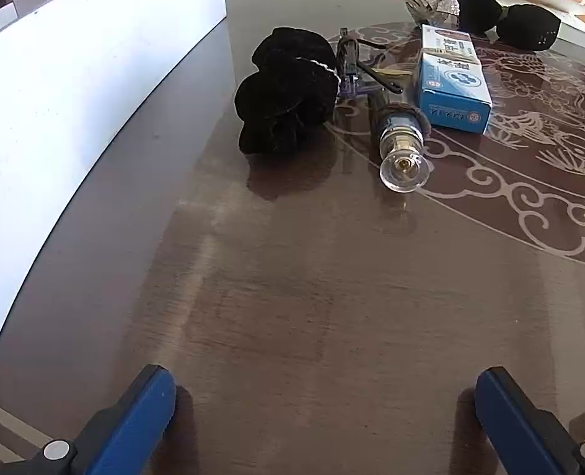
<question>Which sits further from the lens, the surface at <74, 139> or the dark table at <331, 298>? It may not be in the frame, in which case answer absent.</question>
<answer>Of the two, the dark table at <331, 298> and the surface at <74, 139>, the farther is the surface at <74, 139>.</answer>
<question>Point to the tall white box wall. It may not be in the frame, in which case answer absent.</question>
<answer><20, 114></answer>
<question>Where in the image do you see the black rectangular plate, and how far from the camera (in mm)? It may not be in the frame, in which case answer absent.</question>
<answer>absent</answer>
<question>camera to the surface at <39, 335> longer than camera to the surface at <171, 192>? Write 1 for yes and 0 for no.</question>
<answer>0</answer>
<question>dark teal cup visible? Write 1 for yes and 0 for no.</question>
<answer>0</answer>
